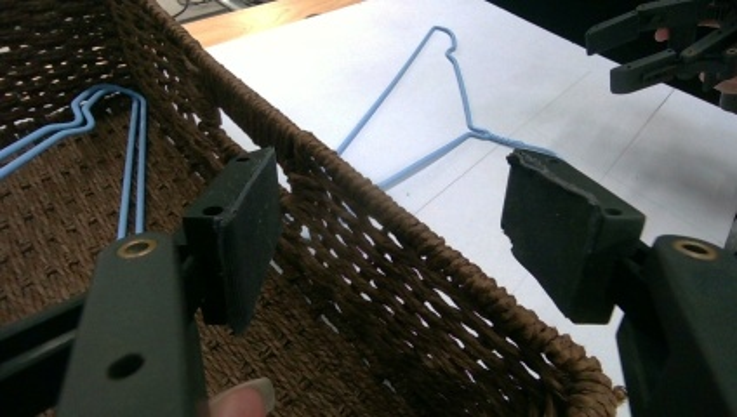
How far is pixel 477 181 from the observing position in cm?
33.3

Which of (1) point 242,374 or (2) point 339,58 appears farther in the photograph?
(2) point 339,58

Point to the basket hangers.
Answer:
(131, 164)

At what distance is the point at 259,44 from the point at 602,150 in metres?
0.388

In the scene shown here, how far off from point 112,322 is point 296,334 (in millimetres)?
174

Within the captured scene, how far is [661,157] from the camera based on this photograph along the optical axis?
39.3 centimetres

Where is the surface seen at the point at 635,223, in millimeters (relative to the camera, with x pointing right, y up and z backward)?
(54, -3, -76)

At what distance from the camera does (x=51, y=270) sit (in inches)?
8.86

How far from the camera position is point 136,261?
70 mm

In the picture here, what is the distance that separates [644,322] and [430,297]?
8.5 cm

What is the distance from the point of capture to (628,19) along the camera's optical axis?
32.3 cm

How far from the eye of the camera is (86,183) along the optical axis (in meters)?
0.269

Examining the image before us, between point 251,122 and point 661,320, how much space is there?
0.180 metres

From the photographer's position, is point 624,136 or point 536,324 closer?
point 536,324

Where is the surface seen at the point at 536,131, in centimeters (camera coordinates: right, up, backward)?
(17.5, 8.1, -39.3)

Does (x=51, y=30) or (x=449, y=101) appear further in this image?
(x=449, y=101)

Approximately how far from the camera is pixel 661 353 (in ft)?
0.217

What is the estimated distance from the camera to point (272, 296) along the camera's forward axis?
23.4 centimetres
